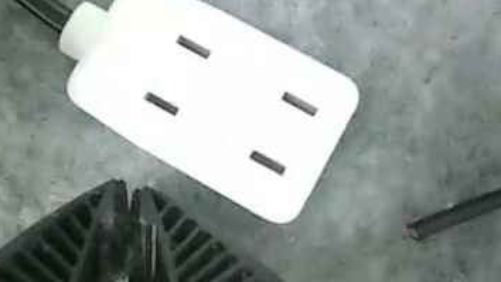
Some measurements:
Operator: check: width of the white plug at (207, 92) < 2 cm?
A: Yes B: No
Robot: B
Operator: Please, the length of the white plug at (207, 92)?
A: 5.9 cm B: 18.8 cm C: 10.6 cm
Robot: A
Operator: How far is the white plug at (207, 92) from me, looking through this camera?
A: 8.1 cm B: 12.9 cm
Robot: B
